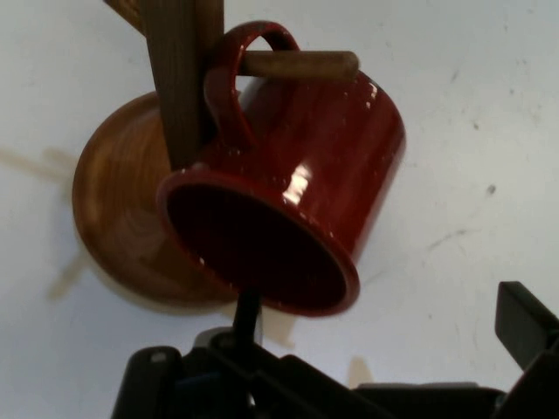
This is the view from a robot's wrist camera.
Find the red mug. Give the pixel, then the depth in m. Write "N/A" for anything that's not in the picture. (298, 191), 0.204 meters
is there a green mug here No.
